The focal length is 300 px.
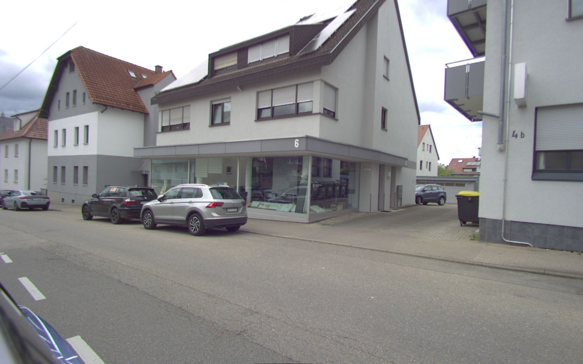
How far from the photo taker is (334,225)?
475 inches

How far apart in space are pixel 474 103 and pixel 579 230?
223 inches

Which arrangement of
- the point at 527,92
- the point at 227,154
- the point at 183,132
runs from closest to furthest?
the point at 527,92, the point at 227,154, the point at 183,132

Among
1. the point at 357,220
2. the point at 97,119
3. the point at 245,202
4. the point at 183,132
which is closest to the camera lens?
the point at 245,202

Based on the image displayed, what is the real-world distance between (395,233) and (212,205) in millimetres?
5979

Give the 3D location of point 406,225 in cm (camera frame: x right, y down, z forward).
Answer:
(473, 173, 1201)

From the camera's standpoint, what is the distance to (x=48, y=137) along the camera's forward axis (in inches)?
1133

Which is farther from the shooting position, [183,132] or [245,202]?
[183,132]

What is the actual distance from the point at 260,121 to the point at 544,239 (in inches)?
439

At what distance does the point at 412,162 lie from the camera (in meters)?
21.8

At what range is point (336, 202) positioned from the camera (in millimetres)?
17336

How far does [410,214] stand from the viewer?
1668cm

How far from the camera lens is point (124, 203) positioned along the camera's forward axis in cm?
1258

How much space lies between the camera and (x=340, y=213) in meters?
14.5

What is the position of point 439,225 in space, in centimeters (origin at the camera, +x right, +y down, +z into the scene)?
(614, 174, 1221)

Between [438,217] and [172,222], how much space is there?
41.3 ft

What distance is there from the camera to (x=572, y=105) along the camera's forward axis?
7.28 m

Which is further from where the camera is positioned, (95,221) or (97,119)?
(97,119)

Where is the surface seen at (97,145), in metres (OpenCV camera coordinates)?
(-14.63, -2.70, 23.43)

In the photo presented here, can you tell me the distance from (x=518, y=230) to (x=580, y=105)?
10.5ft

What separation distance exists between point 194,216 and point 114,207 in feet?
18.9

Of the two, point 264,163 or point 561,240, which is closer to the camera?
point 561,240

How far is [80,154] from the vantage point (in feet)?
82.2
